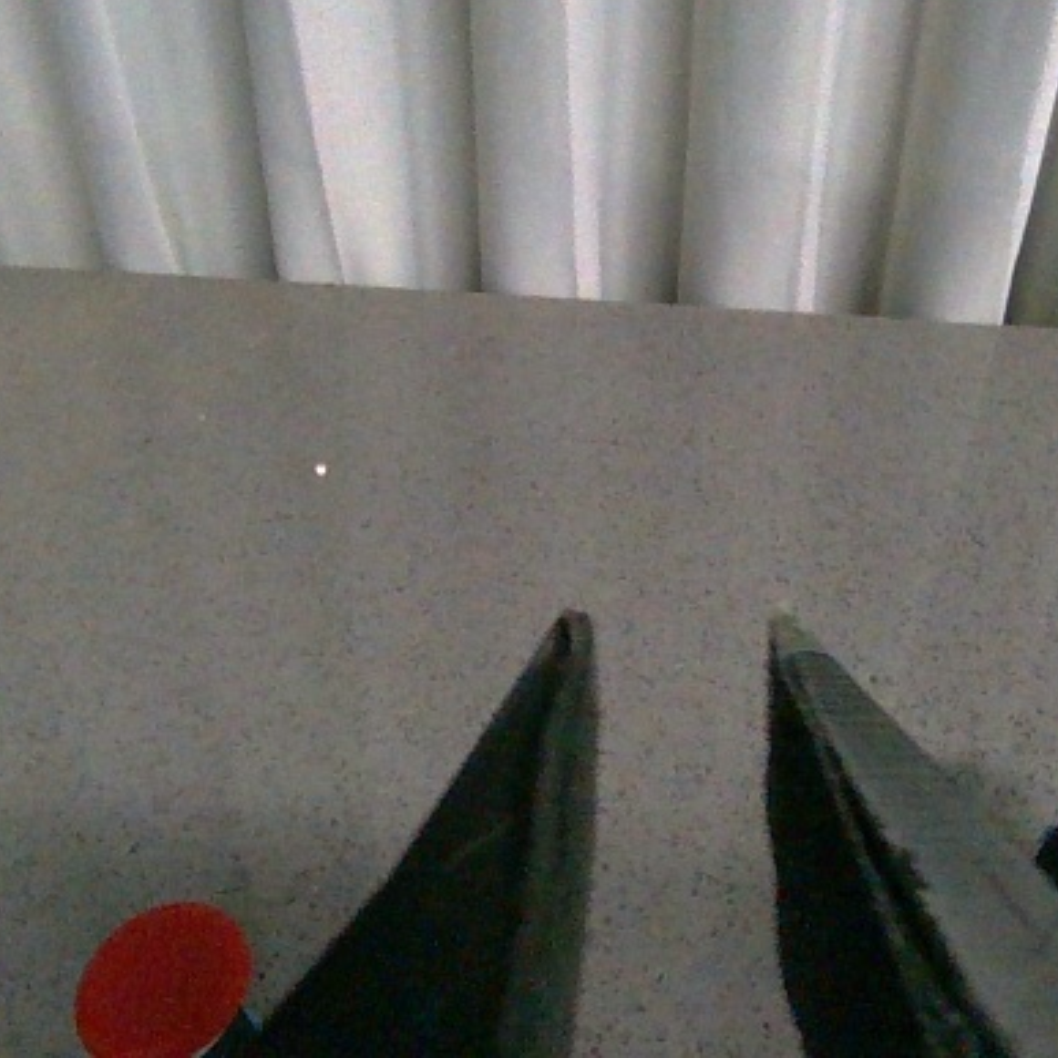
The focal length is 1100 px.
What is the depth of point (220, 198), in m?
0.708
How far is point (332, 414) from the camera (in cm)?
58.9
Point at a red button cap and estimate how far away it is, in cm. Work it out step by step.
Pixel: (159, 982)
Opposite edges: (80, 980), (252, 980)
Size in the image = 252 - 80 = 172 px
Physical size ≈ 3.6 cm
Distance = focal length × physical size / size in the image = 1100 × 3.6 / 172 = 23.0 cm
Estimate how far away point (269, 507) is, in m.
0.512
